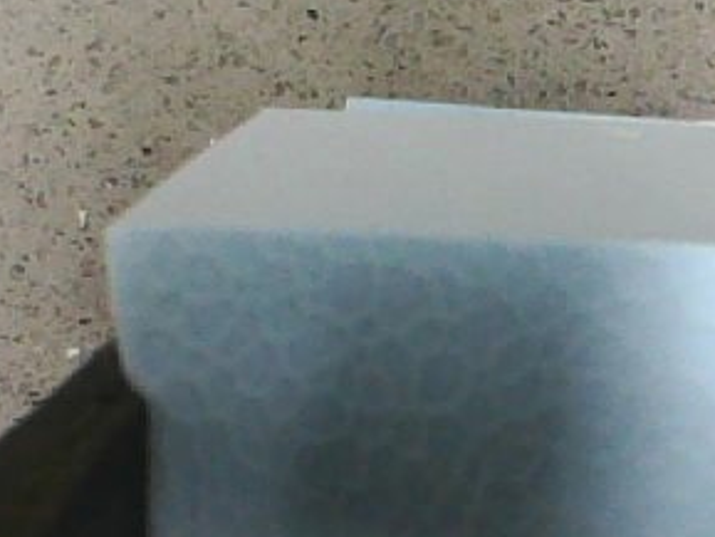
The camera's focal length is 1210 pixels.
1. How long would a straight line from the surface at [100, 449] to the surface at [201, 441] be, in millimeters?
11
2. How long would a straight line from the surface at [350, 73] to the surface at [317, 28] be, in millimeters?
12
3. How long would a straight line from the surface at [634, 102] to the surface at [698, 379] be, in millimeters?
146
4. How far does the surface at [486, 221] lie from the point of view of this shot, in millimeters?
100
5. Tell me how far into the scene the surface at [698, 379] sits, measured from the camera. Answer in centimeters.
9.8
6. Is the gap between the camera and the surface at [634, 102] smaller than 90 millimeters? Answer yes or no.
no
